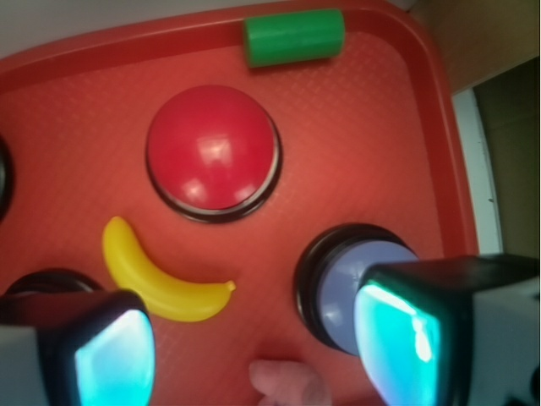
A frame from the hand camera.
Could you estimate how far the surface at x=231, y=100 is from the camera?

Approx. 0.152 m

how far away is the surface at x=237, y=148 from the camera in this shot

Approx. 0.148 m

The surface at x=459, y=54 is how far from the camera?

Approx. 0.167 m

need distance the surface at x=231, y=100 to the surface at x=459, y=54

Approx. 0.152 m

